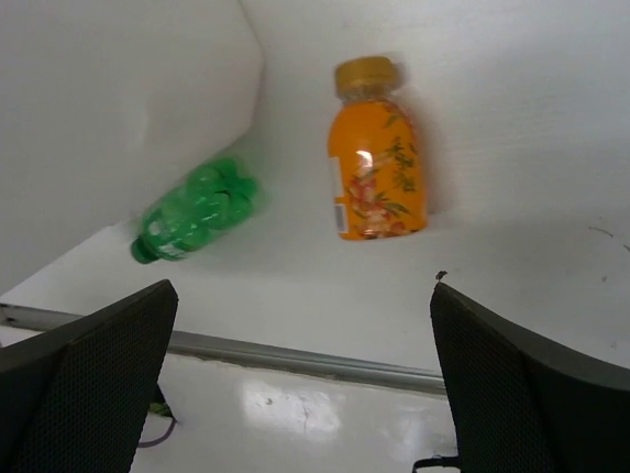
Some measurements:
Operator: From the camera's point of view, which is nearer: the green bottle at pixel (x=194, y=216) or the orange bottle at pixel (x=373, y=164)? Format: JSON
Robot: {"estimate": "orange bottle"}
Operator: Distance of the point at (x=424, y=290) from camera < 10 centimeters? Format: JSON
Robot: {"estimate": false}
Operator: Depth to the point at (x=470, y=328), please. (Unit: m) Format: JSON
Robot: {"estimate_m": 0.110}
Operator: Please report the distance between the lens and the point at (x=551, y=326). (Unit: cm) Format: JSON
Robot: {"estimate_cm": 32.5}
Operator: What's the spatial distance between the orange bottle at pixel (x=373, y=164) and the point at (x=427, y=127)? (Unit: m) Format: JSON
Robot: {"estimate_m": 0.066}
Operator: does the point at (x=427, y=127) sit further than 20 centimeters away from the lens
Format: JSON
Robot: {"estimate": true}
